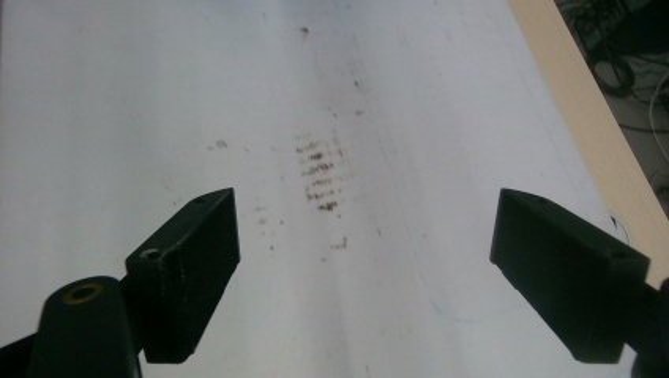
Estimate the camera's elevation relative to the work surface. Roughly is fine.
274 millimeters
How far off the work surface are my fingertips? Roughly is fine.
168 millimeters
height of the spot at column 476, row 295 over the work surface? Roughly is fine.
0 millimeters
